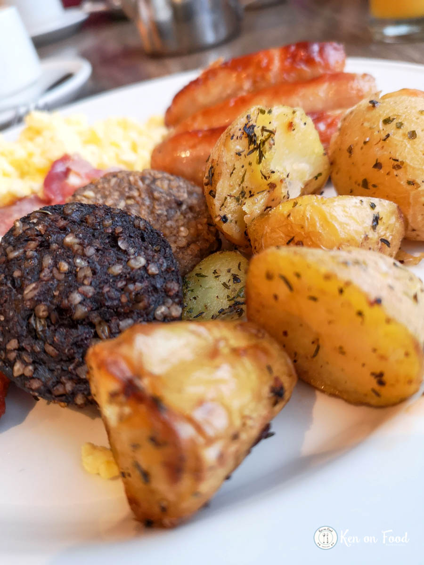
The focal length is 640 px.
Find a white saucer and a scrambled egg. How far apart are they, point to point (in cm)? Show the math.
White saucer: pixel (58, 26), depth ≈ 61.8 cm
Scrambled egg: pixel (99, 461), depth ≈ 18.4 cm
Offset in the image plane ≈ 31.9 cm
Depth offset = 61.8 − 18.4 = 43.4 cm
Distance = √(offset in the image plane² + depth offset²) = √(31.9² + 43.4²) = 53.9 cm
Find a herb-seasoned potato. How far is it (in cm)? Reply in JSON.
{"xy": [184, 407], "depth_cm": 15.1}
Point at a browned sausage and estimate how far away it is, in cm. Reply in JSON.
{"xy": [288, 96], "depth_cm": 26.4}
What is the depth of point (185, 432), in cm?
14.9
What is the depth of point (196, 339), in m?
0.163
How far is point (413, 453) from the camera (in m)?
0.164
